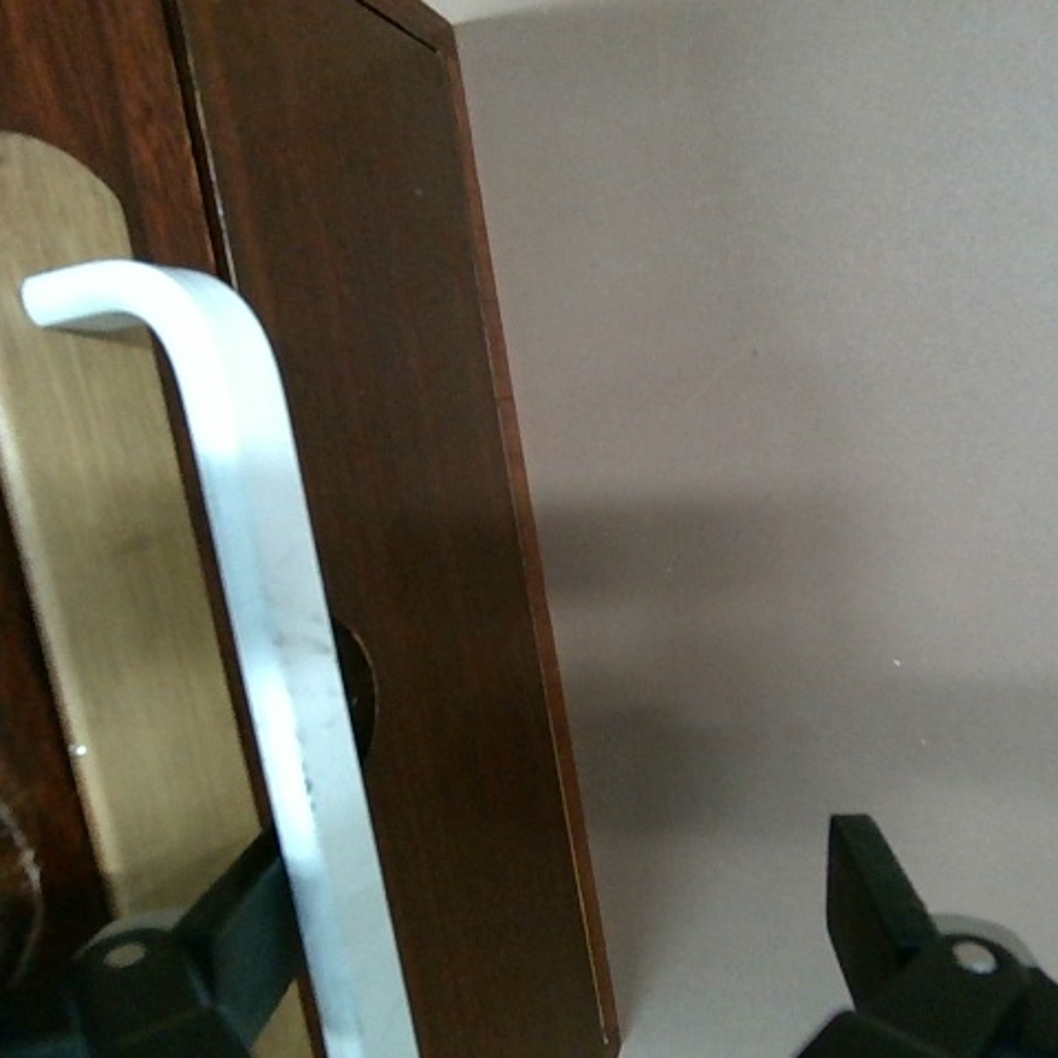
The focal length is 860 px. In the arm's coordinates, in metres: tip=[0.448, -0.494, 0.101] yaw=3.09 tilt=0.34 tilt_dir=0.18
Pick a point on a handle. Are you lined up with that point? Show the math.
Handle: pixel (199, 318)
Going straight down, the gripper lands at: (712, 681)
Gap right in the image ≈ -0.032 m
Gap up in the image ≈ 0.100 m
Image right, in the arm's axes = (cos(yaw), sin(yaw)) = (cos(3.09), sin(3.09)) = (-0.999, 0.052)
Image up, in the arm's axes = (-sin(yaw), cos(yaw)) = (-0.052, -0.999)
Move = gap right × image right + gap up × image up = -0.032 × (-0.999, 0.052) + 0.100 × (-0.052, -0.999) = (0.027, -0.102) m
New position = tip + move = (0.448, -0.494) + (0.027, -0.102) = (0.475, -0.596) m
Length of the move = √(0.027² + (-0.102)²) = 0.106 m
Lined up (within 0.02 m)? 0.106 ≥ 0.02, so no
